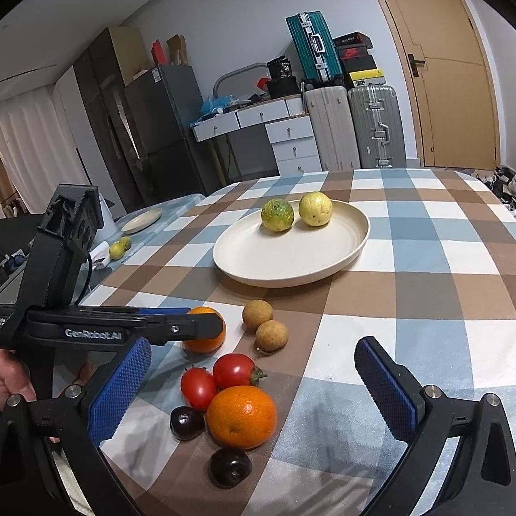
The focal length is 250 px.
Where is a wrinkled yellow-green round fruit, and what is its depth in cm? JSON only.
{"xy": [316, 206], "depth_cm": 31.7}
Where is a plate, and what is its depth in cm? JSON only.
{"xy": [251, 254], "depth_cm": 32.8}
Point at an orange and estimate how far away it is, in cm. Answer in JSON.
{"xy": [242, 414], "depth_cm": 12.0}
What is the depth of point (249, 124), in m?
1.798
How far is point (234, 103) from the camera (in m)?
1.924
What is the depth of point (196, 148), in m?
2.187
